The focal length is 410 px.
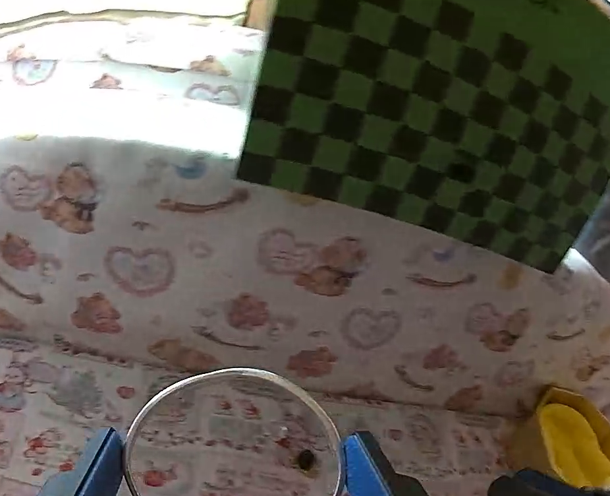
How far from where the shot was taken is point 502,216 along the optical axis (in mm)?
169

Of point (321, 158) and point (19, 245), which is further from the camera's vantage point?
point (19, 245)

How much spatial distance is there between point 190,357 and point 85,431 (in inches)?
2.99

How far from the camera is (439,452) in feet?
0.789

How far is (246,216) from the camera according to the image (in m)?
0.182

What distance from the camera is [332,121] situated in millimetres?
141

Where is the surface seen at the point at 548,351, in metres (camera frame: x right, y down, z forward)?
(0.185, 0.064, 0.256)

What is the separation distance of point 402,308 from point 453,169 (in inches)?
3.69

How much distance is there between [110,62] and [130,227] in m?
0.136

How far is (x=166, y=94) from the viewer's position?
23.7cm

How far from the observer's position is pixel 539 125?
5.66 inches

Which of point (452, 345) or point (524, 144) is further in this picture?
point (452, 345)

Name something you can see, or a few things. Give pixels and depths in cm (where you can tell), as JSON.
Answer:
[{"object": "dark bead", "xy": [305, 459], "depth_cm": 20.3}, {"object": "silver open bangle", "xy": [232, 378]}]

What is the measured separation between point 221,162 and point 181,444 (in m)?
0.143

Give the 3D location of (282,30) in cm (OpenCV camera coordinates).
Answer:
(-0.4, -7.3, 12.1)

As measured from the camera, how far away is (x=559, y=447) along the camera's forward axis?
0.844 ft

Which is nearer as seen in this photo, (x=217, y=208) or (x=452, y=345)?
(x=217, y=208)

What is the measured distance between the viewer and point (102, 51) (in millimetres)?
223
